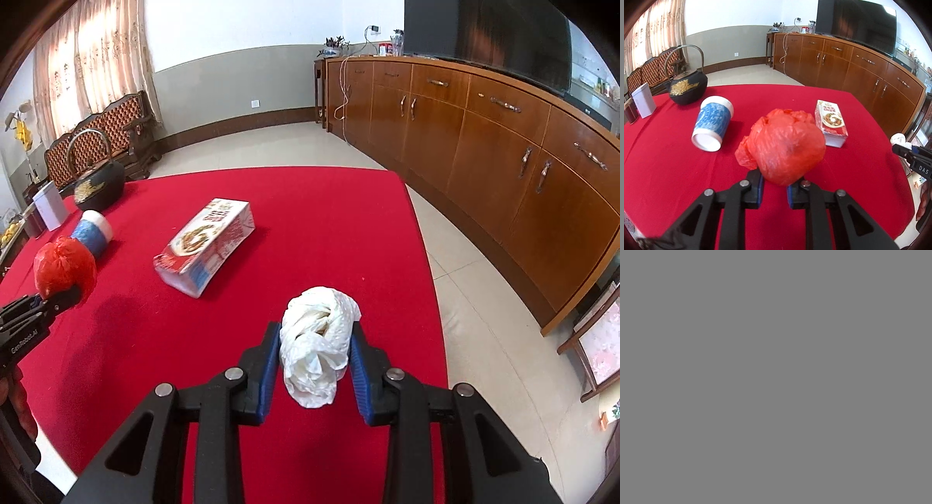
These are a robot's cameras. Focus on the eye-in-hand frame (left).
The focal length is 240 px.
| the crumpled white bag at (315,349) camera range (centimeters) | 9 |
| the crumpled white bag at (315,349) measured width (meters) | 0.03 |
